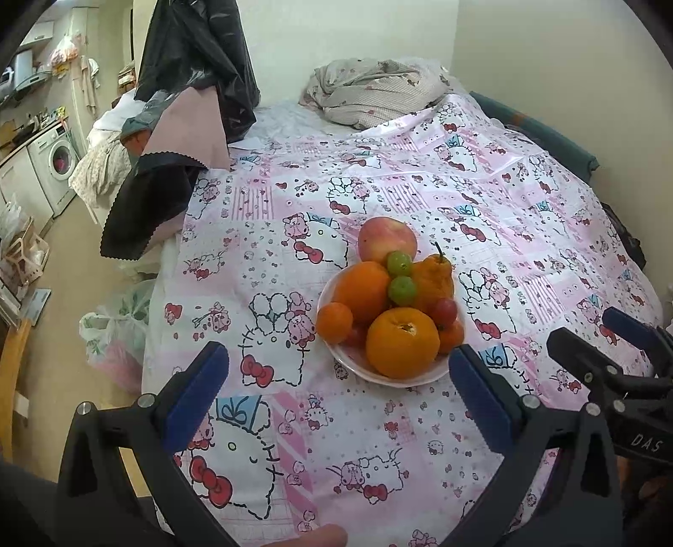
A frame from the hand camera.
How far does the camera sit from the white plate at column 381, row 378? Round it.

10 inches.

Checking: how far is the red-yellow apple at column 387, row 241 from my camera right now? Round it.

13 inches.

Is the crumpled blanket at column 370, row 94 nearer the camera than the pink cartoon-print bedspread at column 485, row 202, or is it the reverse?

The pink cartoon-print bedspread.

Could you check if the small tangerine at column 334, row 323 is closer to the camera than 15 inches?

Yes.

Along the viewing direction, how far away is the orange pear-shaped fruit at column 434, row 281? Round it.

12 inches.

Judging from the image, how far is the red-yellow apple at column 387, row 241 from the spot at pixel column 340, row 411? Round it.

8 inches.

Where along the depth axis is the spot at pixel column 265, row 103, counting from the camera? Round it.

52 inches.

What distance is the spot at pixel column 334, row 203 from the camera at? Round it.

21 inches.

